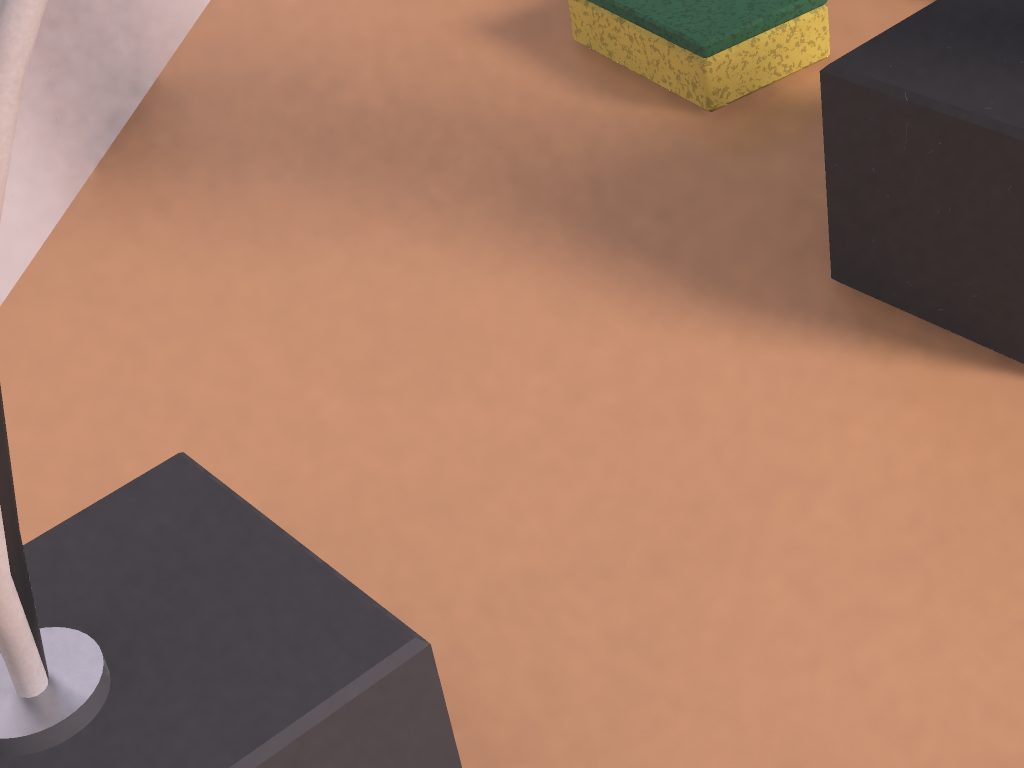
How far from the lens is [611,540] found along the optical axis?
0.47 meters

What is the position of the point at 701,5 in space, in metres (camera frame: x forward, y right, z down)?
(0.654, 0.070, -0.139)

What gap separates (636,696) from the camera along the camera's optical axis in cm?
42.6

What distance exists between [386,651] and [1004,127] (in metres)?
0.23

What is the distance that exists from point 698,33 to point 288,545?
32.2 cm

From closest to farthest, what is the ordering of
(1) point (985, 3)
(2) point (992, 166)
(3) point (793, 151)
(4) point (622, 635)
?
(4) point (622, 635) → (2) point (992, 166) → (1) point (985, 3) → (3) point (793, 151)

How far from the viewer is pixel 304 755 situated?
343 mm

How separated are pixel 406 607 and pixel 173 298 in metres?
0.19

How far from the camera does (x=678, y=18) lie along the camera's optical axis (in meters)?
0.65

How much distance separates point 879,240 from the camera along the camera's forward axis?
0.52 m

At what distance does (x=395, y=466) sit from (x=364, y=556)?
1.48 inches

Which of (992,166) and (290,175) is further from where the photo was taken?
(290,175)

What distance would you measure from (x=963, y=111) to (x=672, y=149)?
17.0cm

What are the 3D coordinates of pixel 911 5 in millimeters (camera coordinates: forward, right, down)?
(691, 155, -147)

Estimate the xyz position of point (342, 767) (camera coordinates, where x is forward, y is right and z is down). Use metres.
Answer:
(0.351, -0.033, 0.076)

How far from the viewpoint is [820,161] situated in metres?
0.61

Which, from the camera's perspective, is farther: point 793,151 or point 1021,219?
point 793,151

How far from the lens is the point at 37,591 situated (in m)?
0.38

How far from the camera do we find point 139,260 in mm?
626

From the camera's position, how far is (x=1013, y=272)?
0.49 meters

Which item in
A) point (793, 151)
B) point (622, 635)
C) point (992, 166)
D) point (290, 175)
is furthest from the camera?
point (290, 175)

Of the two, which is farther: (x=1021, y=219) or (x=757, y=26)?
(x=757, y=26)

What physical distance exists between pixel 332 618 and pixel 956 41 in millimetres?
260
